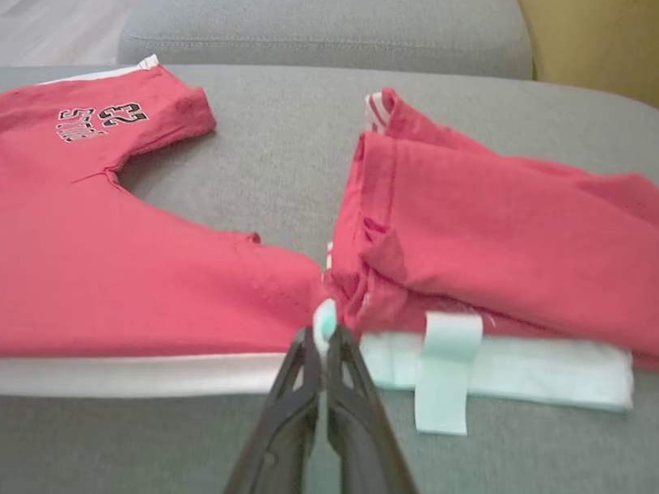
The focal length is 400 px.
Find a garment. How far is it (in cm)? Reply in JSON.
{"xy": [563, 251], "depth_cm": 19.9}
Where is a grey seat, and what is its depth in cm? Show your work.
Location: (380, 26)
Endpoints: (130, 15), (526, 31)
Size in the image = sqrt((526 - 130)**2 + (31 - 15)**2) = 396 px
Physical size ~ 51.5 cm
Depth = focal length * physical size / size in the image = 400 * 51.5 / 396 = 52.0 cm
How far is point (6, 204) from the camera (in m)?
0.23
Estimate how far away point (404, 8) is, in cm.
48.0
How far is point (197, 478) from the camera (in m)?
0.17
